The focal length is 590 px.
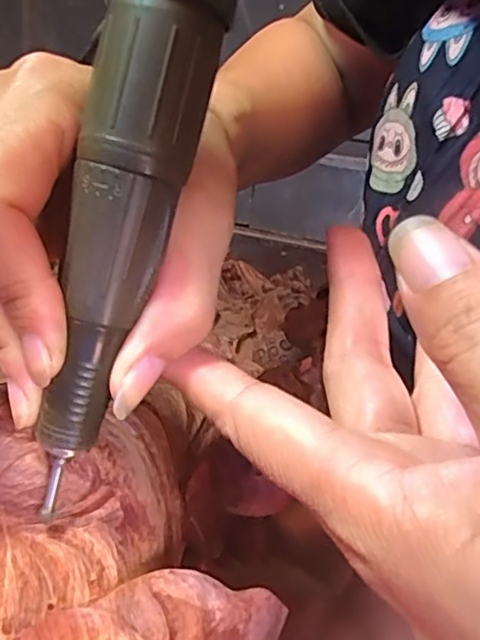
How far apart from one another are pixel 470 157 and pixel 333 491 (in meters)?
0.175

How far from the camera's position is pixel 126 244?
0.443ft

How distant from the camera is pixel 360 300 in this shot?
168mm

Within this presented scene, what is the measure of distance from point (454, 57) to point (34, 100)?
0.178 m

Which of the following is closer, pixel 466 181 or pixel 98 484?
pixel 98 484

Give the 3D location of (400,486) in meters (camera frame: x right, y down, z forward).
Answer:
(0.029, 0.031, 0.113)

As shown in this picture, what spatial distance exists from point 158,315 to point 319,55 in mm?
220

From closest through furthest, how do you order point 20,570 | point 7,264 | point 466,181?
point 7,264 → point 20,570 → point 466,181

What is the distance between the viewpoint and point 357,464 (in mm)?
120

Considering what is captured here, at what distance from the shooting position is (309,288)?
1.837 ft

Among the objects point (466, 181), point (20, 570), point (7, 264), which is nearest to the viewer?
point (7, 264)

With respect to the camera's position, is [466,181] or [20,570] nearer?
[20,570]

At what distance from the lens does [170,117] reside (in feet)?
0.426

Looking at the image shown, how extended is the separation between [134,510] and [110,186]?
93 mm

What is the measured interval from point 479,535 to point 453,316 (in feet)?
0.126

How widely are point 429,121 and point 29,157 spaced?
0.177 metres

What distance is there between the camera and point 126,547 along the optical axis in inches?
6.30

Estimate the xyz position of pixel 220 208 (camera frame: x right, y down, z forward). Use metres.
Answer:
(-0.006, -0.031, 0.165)

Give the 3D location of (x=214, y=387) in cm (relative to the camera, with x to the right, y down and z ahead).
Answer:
(-0.7, 1.6, 14.7)

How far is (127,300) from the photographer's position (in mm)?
140

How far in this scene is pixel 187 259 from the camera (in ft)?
0.491

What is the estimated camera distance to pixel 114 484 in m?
0.167

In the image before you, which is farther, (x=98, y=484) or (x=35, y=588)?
(x=98, y=484)
